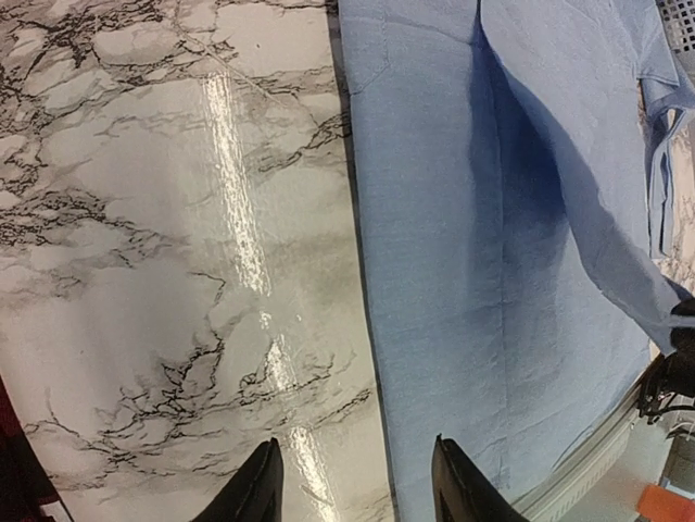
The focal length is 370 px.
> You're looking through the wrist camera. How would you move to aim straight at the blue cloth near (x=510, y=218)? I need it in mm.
Right 95 mm, up 27 mm
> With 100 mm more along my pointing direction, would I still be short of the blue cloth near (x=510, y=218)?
Yes
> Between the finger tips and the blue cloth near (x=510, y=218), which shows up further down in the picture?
The finger tips
